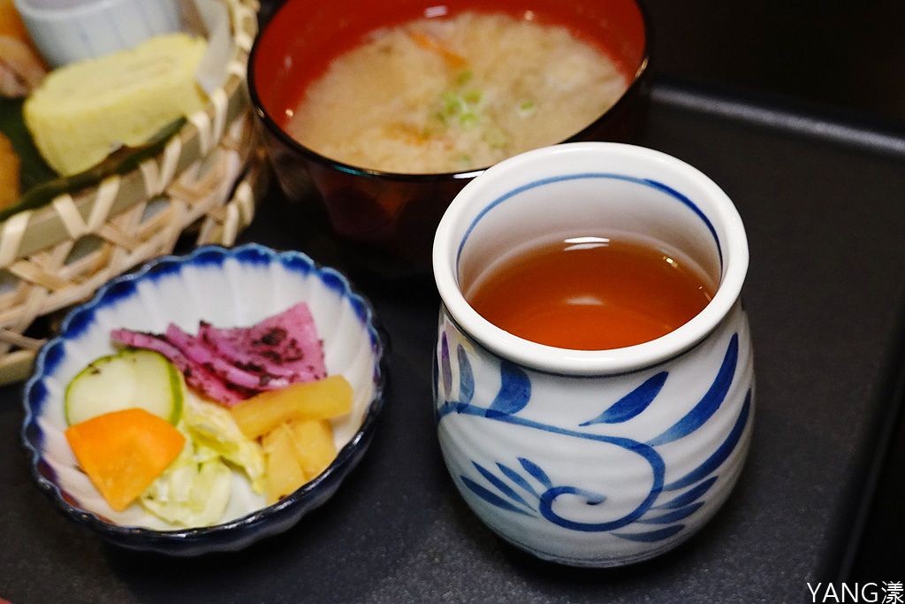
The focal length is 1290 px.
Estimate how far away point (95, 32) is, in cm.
39.5
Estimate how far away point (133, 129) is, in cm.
38.5
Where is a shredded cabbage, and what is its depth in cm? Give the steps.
Location: (203, 467)
Edge pixels: (173, 523), (231, 416)
Span in pixels = √((231 − 173)² + (523 − 416)²) = 122 px
Real span ≈ 3.0 cm
Depth = focal length × real span / span in pixels = 1290 × 3.0 / 122 = 31.7 cm
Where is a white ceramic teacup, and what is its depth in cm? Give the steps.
Location: (592, 407)
Edge pixels: (589, 142), (599, 566)
Span in pixels = √((599 − 589)² + (566 − 142)²) = 424 px
Real span ≈ 8.6 cm
Depth = focal length × real span / span in pixels = 1290 × 8.6 / 424 = 26.2 cm
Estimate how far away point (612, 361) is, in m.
0.242
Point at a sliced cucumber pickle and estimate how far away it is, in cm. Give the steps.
Location: (125, 386)
Edge pixels: (66, 393), (181, 380)
Span in pixels = √((181 − 66)² + (393 − 380)²) = 116 px
Real span ≈ 3.0 cm
Depth = focal length × real span / span in pixels = 1290 × 3.0 / 116 = 33.4 cm
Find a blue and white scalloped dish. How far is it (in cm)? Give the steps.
Location: (185, 307)
Edge pixels: (33, 470), (364, 299)
Span in pixels = √((364 − 33)² + (470 − 299)²) = 373 px
Real span ≈ 9.8 cm
Depth = focal length × real span / span in pixels = 1290 × 9.8 / 373 = 33.9 cm
